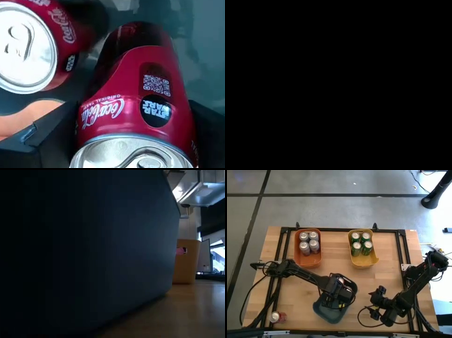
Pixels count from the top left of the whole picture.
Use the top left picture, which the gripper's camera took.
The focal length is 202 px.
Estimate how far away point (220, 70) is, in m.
0.219
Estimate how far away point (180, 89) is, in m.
0.093
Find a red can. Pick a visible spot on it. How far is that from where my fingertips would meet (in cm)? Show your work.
Where the fingertips would meet: at (124, 109), depth ~ 11.0 cm
Red can: at (136, 110), depth ~ 7.6 cm
Ahead = object depth - fingertip depth = 7.6 - 11.0 = -3.4 cm
Right of the fingertips ~ 0.2 cm
Down from the fingertips ~ -0.6 cm
Straight-line distance = sqrt(ahead**2 + right**2 + down**2) = sqrt((-3.4)**2 + 0.2**2 + (-0.6)**2) = 3.5 cm
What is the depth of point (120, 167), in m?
0.081
